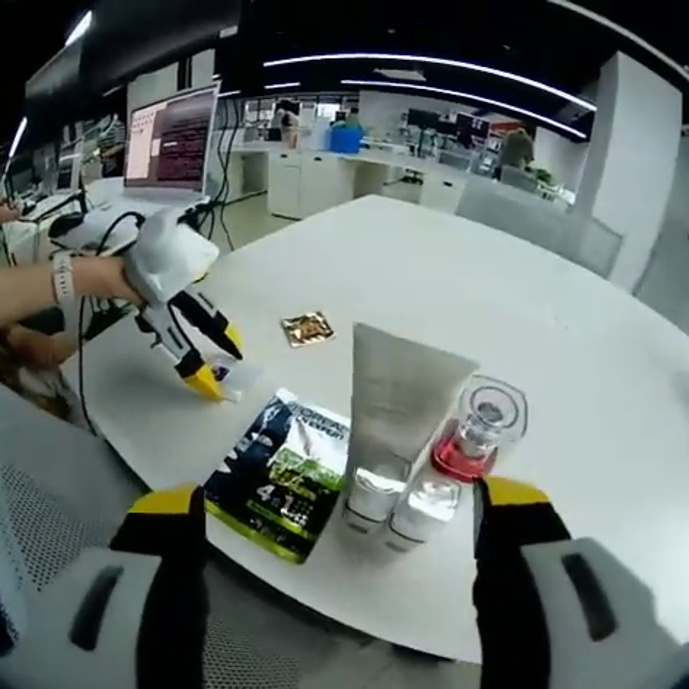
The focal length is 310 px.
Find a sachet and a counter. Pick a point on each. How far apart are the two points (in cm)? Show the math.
Sachet: pixel (306, 329), depth ≈ 42.8 cm
Counter: pixel (577, 335), depth ≈ 48.3 cm
Offset across the image ≈ 52.4 cm
Depth offset = 48.3 - 42.8 = 5.5 cm
Straight-line distance = √(offset across the image² + depth offset²) = √(52.4² + 5.5²) = 52.7 cm
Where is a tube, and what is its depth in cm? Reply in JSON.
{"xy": [391, 423], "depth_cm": 15.7}
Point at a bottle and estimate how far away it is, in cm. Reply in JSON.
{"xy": [472, 437], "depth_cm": 14.3}
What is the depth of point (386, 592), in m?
0.19
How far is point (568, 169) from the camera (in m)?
3.15
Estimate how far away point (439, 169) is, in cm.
225.7
